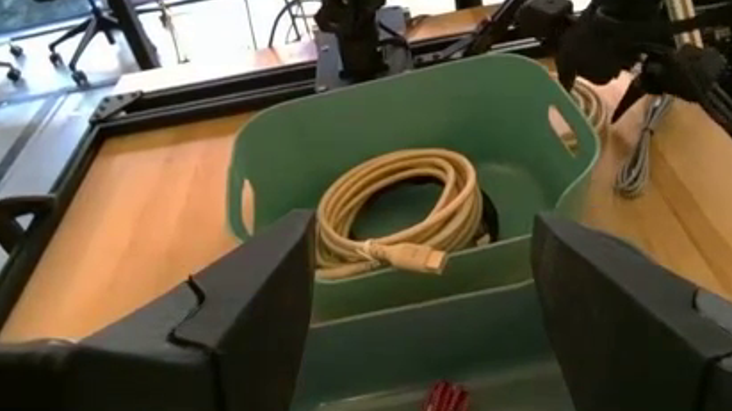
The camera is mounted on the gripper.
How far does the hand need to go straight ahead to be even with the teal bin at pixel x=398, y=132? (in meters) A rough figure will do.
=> 0.41
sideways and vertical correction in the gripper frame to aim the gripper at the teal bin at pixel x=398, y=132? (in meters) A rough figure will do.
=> 0.02 to the right and 0.13 down
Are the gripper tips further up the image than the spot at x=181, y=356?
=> yes
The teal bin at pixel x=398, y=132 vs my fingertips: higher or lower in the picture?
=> higher
